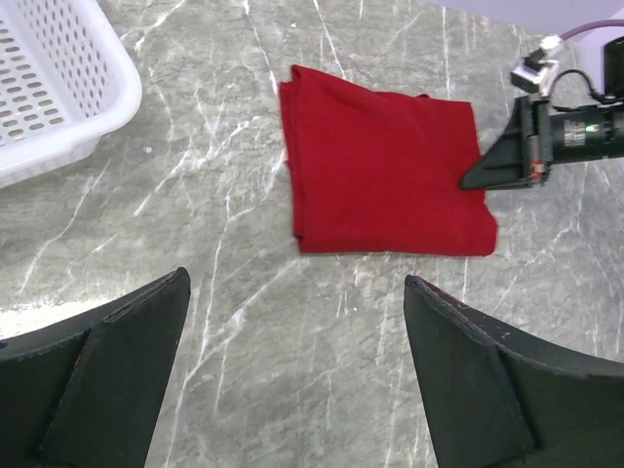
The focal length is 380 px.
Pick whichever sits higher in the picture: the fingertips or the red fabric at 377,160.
the red fabric at 377,160
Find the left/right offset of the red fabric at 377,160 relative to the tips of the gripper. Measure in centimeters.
8.1 cm right
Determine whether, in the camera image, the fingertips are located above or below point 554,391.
above
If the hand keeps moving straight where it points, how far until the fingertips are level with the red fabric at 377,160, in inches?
10.9 in
